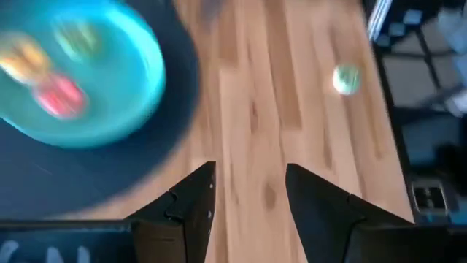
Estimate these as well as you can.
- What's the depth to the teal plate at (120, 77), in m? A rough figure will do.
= 0.33
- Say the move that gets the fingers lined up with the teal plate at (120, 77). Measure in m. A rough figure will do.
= left by 0.17 / up by 0.02
